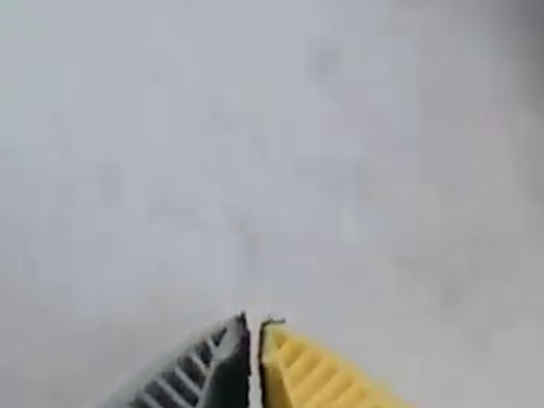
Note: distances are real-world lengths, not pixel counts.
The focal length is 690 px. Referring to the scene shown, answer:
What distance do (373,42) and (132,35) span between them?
85 mm

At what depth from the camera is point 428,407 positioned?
0.541ft

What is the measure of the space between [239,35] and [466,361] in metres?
0.129

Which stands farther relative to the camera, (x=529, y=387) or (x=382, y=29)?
(x=382, y=29)

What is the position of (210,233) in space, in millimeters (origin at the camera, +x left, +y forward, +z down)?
(18, 200, 8)

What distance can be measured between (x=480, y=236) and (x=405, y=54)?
65 millimetres

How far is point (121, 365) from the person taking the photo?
0.616ft

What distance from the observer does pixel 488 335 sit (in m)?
0.170

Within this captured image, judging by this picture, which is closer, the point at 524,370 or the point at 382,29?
the point at 524,370

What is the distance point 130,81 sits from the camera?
9.19 inches

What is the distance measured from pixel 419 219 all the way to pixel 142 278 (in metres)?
0.080

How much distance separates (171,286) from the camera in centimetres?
19.5

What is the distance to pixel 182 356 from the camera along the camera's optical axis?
0.389 feet

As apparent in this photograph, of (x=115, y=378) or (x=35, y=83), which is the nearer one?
(x=115, y=378)

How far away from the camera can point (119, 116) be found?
0.228 metres

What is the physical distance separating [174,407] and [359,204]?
0.101 m

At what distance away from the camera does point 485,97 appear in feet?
0.657

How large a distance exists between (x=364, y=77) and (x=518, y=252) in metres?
0.072

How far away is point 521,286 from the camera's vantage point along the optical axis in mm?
173

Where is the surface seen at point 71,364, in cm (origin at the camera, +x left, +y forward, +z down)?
(5.5, 19.1, 4.4)

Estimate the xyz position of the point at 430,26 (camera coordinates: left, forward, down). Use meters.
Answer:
(-0.050, 0.216, -0.056)
